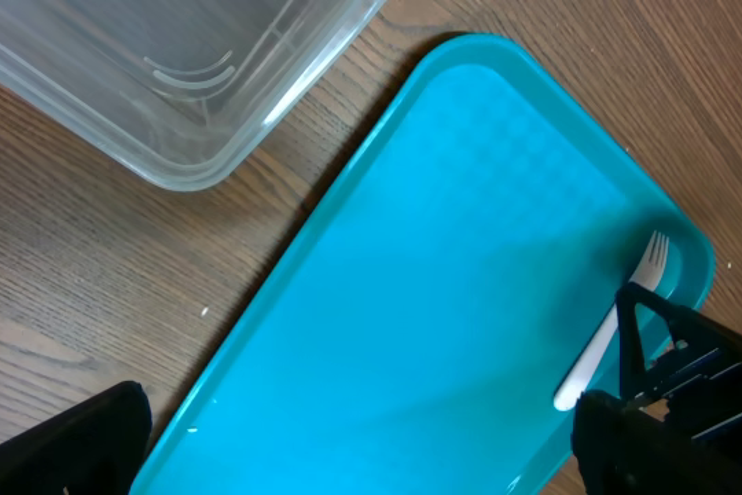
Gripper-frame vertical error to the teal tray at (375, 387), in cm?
down by 15.8 cm
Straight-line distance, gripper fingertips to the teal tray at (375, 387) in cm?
23.5 cm
